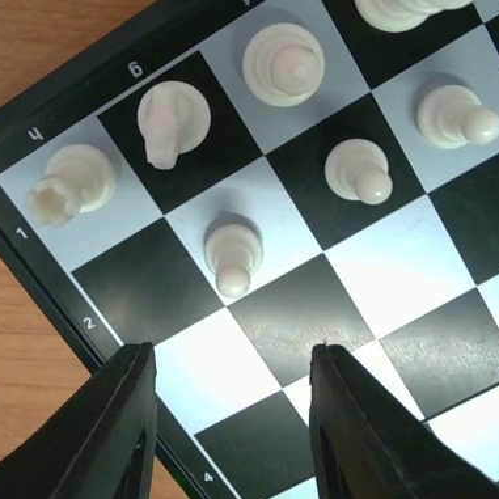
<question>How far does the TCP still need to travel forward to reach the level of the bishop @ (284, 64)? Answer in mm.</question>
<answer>26 millimeters.</answer>
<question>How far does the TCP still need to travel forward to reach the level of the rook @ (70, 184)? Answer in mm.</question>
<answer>29 millimeters.</answer>
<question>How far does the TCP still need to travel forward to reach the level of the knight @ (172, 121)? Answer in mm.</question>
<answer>28 millimeters.</answer>
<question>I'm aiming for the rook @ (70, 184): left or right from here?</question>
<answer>Left.</answer>
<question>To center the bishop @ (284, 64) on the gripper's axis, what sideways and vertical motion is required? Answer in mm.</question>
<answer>Right: 9 millimeters; up: 52 millimeters.</answer>
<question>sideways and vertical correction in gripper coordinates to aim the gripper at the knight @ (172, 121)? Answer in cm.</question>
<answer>Left: 1.3 centimeters; up: 4.0 centimeters.</answer>
